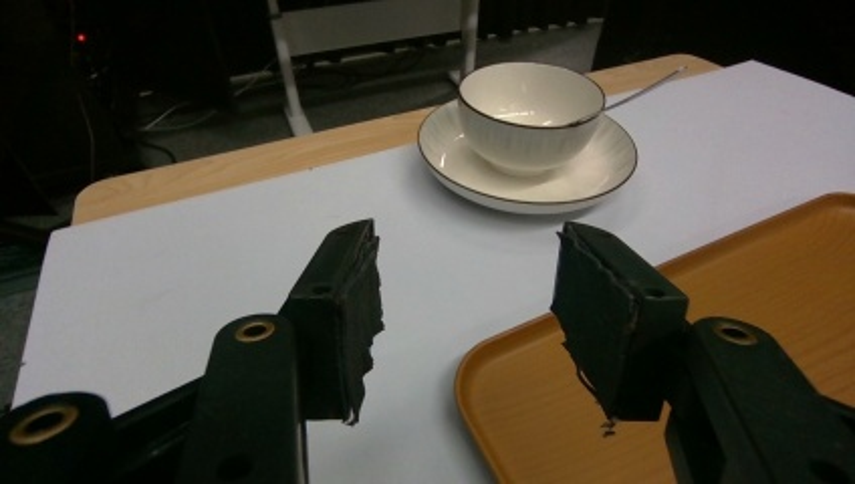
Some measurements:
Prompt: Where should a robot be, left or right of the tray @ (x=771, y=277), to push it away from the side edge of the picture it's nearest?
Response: Right

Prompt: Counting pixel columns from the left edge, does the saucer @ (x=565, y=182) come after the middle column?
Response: Yes

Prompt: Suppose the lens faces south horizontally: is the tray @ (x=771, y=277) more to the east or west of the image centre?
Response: West

